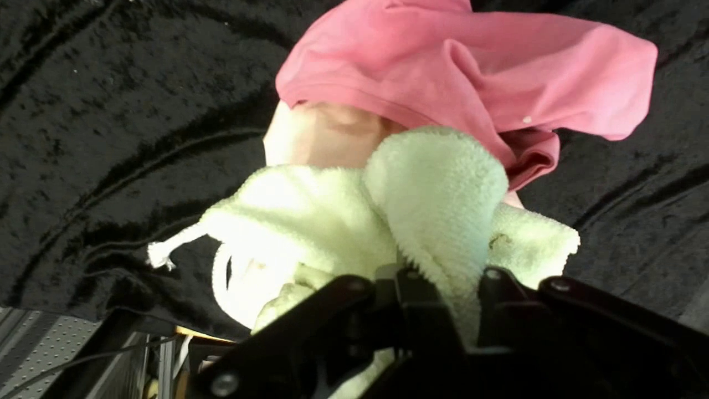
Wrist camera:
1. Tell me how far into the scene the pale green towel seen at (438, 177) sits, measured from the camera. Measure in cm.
14.7cm
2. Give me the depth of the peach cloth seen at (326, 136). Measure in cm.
29.6cm
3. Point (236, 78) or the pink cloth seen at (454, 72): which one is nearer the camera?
The pink cloth seen at (454, 72)
